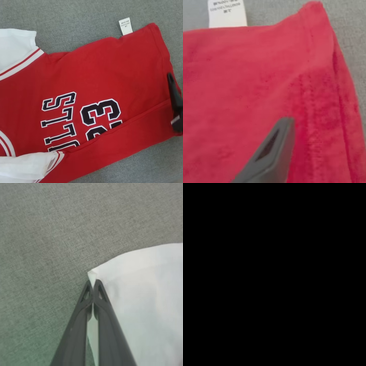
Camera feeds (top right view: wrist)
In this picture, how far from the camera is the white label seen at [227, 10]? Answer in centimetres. 21.7 centimetres
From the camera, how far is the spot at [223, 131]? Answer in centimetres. 14.9 centimetres
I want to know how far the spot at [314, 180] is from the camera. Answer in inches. 4.5 inches
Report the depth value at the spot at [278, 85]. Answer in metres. 0.159 metres
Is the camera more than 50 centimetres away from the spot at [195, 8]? no
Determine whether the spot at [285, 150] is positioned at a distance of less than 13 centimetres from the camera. yes
